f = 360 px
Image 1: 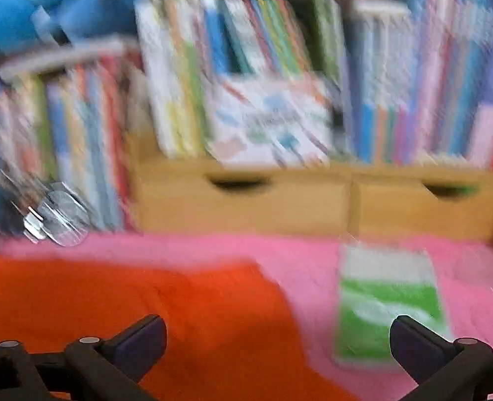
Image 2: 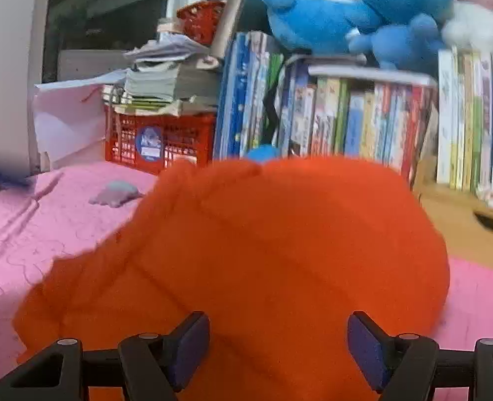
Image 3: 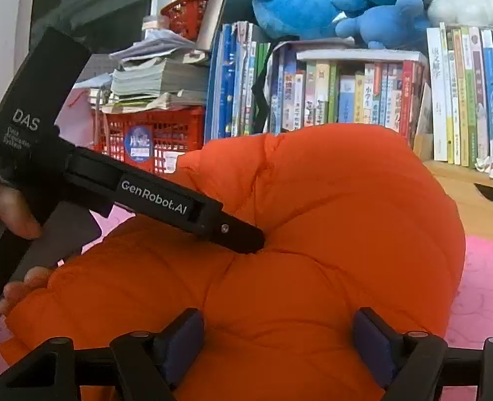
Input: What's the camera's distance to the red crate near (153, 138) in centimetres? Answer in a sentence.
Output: Relative to the camera, the red crate near (153, 138) sits at a depth of 71.6 centimeters.
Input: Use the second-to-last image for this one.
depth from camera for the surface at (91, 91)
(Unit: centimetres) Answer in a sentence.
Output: The camera is separated from the surface at (91, 91) by 81.3 centimeters.
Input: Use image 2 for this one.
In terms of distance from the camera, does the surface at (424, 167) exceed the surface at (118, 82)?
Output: nope
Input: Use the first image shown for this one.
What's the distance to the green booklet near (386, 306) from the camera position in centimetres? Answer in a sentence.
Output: The distance between the camera and the green booklet near (386, 306) comes out to 26.8 centimeters.
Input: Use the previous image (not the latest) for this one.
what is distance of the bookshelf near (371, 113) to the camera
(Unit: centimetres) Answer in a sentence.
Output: The bookshelf near (371, 113) is at a depth of 53.2 centimeters.
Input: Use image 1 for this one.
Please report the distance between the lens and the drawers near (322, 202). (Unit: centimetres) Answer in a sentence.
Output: The drawers near (322, 202) lie at roughly 39.0 centimeters from the camera.
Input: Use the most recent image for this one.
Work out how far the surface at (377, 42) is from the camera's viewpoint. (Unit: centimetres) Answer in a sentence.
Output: The estimated depth of the surface at (377, 42) from the camera is 48.8 centimeters.
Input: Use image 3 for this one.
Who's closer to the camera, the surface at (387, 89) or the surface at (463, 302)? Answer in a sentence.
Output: Measured from the camera, the closer of the surface at (387, 89) and the surface at (463, 302) is the surface at (463, 302).
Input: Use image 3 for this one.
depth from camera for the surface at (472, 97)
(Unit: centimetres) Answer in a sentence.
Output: From the look of it, the surface at (472, 97) is 44.1 centimeters from the camera.
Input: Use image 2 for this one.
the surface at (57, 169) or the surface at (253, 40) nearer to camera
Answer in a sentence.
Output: Of the surface at (253, 40) and the surface at (57, 169), the one nearer the lens is the surface at (253, 40).
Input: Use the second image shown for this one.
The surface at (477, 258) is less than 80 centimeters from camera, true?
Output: yep
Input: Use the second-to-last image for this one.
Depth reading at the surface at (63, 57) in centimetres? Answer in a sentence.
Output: The surface at (63, 57) lies at roughly 75.0 centimeters from the camera.
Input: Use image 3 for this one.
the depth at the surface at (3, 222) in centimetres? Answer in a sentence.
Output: The depth at the surface at (3, 222) is 17.1 centimeters.
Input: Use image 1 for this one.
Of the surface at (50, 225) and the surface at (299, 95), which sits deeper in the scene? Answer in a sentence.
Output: For the surface at (50, 225) versus the surface at (299, 95), the deeper object is the surface at (50, 225).
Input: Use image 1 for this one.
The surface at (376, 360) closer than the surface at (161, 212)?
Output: yep
